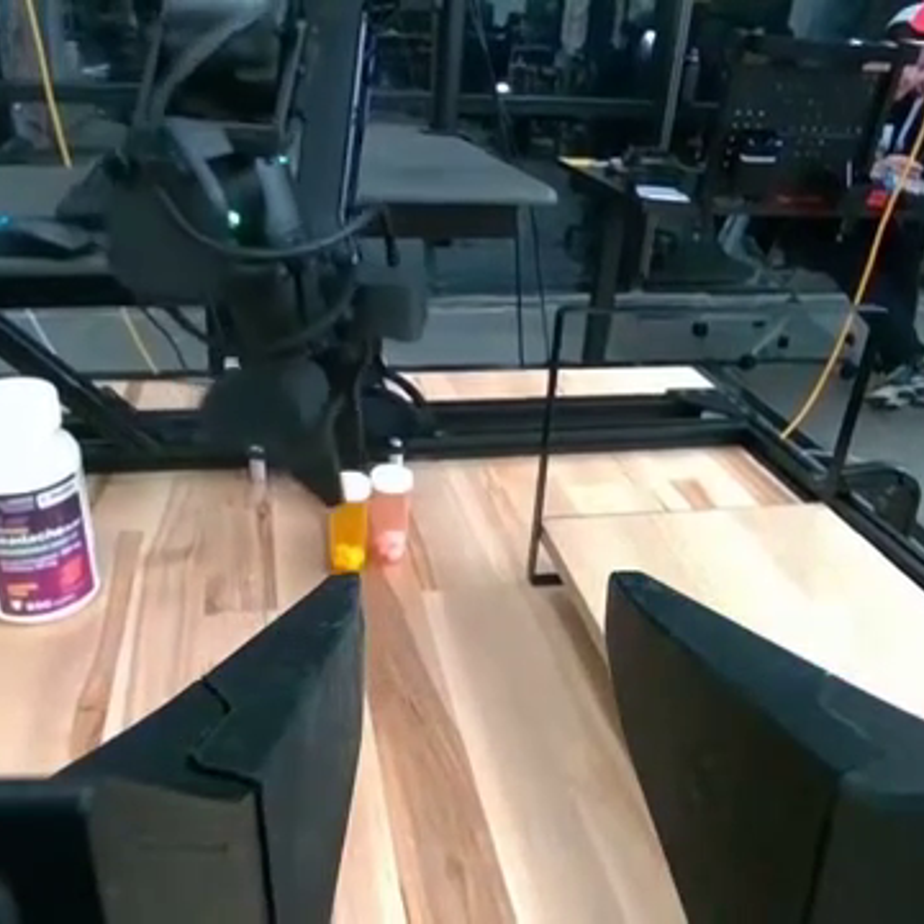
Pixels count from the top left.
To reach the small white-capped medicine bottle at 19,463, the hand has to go left.
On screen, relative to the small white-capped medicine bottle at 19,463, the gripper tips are lower.
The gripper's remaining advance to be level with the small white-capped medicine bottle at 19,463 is 305 millimetres.
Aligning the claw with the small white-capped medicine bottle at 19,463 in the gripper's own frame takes 219 millimetres left and 94 millimetres down.
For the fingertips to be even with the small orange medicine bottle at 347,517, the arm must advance 381 millimetres.
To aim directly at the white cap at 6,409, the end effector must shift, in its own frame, down.
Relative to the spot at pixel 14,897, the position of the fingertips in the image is higher.
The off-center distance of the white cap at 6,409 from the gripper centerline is 225 millimetres left.
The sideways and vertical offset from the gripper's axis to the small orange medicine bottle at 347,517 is 56 millimetres left and 159 millimetres down.
